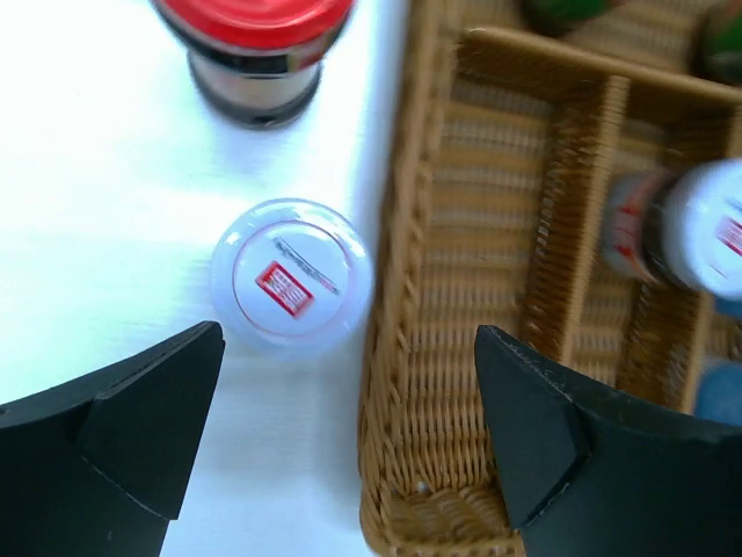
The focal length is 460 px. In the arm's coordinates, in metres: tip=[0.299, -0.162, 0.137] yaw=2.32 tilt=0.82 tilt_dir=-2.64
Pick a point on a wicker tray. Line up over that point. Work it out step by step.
Wicker tray: pixel (518, 122)
Going straight down, the gripper lands at: (331, 320)
Error right in the picture: about 0.128 m
Error up in the picture: about 0.099 m
Picture right, in the arm's axes = (cos(yaw), sin(yaw)) = (cos(2.32), sin(2.32)) = (-0.681, 0.732)
Picture up, in the arm's axes = (-sin(yaw), cos(yaw)) = (-0.732, -0.681)
Move = error right * picture right + error up * picture up = 0.128 * (-0.681, 0.732) + 0.099 * (-0.732, -0.681) = (-0.160, 0.026) m
Target = tip + move = (0.299, -0.162) + (-0.160, 0.026) = (0.139, -0.136) m
Distance to move = sqrt((-0.160)^2 + 0.026^2) = 0.162 m
Lined up before the move (within 0.02 m)? 0.162 >= 0.02, so no
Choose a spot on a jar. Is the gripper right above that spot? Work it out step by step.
Jar: pixel (256, 52)
Going straight down, the gripper lands at: (331, 320)
Error right in the picture: about -0.028 m
Error up in the picture: about 0.082 m
Picture right, in the arm's axes = (cos(yaw), sin(yaw)) = (cos(2.32), sin(2.32)) = (-0.681, 0.732)
Picture up, in the arm's axes = (-sin(yaw), cos(yaw)) = (-0.732, -0.681)
Move = error right * picture right + error up * picture up = -0.028 * (-0.681, 0.732) + 0.082 * (-0.732, -0.681) = (-0.041, -0.076) m
Target = tip + move = (0.299, -0.162) + (-0.041, -0.076) = (0.258, -0.238) m
Distance to move = sqrt((-0.041)^2 + (-0.076)^2) = 0.086 m
Lined up (within 0.02 m)? 0.086 >= 0.02, so no
